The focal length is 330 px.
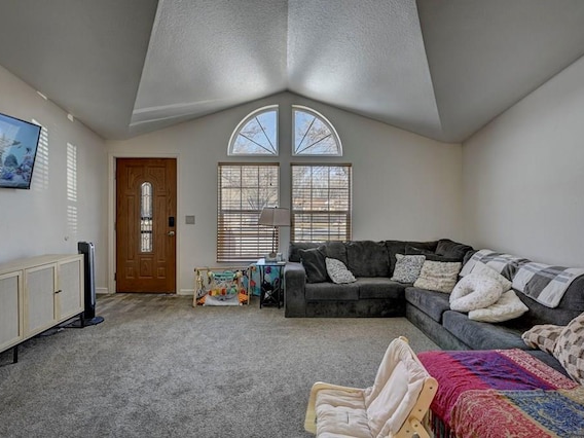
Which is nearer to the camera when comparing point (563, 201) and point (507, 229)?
point (563, 201)

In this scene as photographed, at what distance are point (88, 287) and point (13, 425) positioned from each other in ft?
6.70

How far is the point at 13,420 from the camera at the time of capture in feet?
6.42

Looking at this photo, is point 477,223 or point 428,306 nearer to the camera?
point 428,306

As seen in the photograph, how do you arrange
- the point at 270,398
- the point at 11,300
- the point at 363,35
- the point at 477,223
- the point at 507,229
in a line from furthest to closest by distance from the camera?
the point at 477,223 → the point at 507,229 → the point at 363,35 → the point at 11,300 → the point at 270,398

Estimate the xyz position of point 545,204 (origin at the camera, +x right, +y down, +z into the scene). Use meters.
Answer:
(2.46, -0.14, 3.22)

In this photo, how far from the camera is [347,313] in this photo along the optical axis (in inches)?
157

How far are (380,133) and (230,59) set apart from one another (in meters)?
2.55

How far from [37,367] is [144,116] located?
3076mm

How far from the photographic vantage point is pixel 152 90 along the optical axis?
12.3 feet

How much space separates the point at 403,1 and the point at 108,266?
5.02m

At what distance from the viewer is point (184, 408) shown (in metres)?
2.10

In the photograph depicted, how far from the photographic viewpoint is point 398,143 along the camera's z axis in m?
5.09

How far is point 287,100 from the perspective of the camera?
5.13 meters

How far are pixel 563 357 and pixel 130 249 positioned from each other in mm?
5143

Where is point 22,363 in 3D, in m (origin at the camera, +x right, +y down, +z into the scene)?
(-2.24, 1.20, 2.71)

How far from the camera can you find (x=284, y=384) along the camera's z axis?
7.91 ft

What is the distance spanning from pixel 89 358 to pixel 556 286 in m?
3.81

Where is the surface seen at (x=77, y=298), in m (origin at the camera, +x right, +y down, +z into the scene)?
(-2.29, 0.85, 3.50)

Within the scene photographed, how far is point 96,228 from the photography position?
473 centimetres

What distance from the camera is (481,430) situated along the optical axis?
50.6 inches

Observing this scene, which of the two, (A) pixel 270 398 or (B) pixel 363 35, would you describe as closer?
(A) pixel 270 398

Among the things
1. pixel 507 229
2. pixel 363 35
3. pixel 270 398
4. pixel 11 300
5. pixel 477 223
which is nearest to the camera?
pixel 270 398
